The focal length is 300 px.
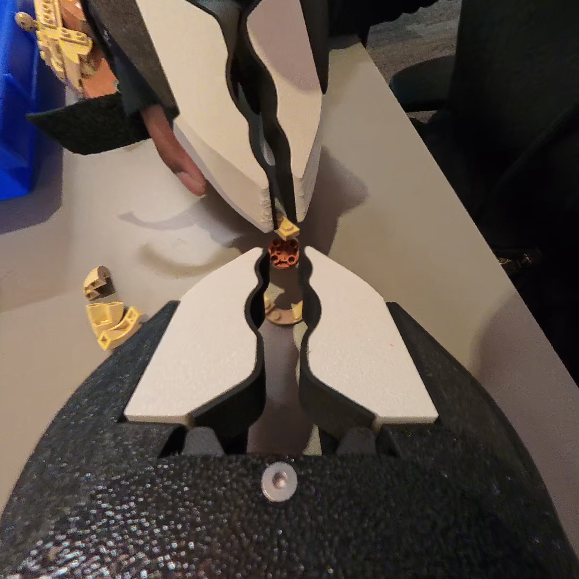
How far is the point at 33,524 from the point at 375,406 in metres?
0.062

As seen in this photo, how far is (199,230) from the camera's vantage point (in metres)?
0.198

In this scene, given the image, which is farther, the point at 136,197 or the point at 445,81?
the point at 445,81

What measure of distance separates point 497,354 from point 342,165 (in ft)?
0.498

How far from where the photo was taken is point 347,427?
0.068 metres

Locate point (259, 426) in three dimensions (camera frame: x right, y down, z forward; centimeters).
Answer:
(-1.5, 6.8, 15.4)

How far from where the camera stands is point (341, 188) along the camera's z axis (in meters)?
0.206

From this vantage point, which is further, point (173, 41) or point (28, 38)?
point (28, 38)

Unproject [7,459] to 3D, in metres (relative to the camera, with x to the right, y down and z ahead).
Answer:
(-0.141, 0.084, 0.151)

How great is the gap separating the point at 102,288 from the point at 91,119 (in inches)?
3.76

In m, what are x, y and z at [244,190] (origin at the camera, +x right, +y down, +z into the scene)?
(-0.018, -0.041, 0.121)

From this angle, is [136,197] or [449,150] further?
[449,150]

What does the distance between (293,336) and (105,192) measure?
171mm

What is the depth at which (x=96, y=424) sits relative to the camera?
61 millimetres

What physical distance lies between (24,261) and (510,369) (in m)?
0.295

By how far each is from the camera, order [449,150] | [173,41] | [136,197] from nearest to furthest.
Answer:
[173,41] → [136,197] → [449,150]

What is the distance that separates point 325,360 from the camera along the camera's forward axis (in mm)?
76

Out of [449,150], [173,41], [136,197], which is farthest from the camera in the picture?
[449,150]

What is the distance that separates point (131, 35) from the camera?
9.9cm

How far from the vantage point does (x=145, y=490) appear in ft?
0.160

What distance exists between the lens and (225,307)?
9.2cm

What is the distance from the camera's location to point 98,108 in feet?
0.437

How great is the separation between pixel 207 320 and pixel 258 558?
56 millimetres
